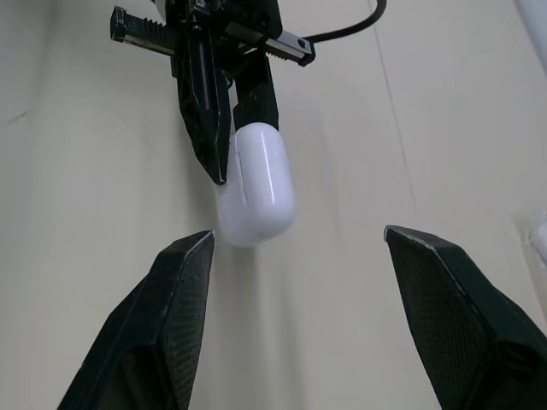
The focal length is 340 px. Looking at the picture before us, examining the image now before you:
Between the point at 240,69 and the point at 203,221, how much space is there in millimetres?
108

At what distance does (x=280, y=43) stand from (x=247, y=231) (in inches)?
4.13

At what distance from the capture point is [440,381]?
73mm

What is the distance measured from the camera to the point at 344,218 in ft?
0.95

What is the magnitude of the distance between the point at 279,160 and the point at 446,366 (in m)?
0.10

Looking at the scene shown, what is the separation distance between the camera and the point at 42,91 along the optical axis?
0.751 ft

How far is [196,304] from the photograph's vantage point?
3.12 inches

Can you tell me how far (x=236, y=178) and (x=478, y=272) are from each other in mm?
95

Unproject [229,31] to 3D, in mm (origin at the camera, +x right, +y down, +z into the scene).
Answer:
(-21, -84, 158)

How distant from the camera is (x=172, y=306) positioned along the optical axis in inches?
2.51

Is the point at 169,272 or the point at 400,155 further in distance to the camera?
the point at 400,155

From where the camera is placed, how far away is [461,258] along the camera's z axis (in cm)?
7.2

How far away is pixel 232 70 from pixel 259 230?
10.5 centimetres

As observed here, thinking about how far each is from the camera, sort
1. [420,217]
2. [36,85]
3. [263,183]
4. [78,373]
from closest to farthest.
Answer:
[78,373], [263,183], [36,85], [420,217]

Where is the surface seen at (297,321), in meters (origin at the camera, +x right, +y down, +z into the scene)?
(0.017, 0.082, 0.241)

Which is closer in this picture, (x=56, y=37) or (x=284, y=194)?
(x=284, y=194)

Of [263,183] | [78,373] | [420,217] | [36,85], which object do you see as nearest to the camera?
[78,373]

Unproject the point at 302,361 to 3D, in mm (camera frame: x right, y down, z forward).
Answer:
(20, 108, 233)

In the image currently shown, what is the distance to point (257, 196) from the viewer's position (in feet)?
0.43

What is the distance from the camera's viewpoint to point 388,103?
37.8 cm

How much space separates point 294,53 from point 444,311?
159mm

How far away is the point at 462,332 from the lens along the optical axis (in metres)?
0.06

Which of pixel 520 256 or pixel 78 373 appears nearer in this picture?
pixel 78 373
